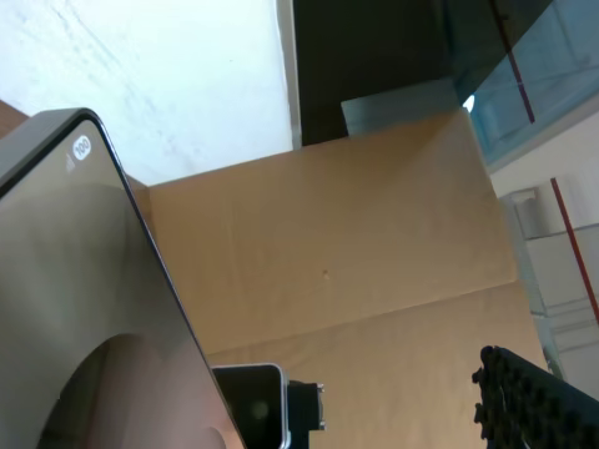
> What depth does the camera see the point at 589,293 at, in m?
Somewhere near 2.658 metres.
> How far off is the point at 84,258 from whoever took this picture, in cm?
It's about 6.1 centimetres away.
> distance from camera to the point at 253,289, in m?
0.891 metres from the camera.
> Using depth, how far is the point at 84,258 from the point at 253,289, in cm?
They're about 84.4 centimetres apart.
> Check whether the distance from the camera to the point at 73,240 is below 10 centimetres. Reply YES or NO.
YES
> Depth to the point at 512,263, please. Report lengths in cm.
About 86.2 centimetres from the camera.
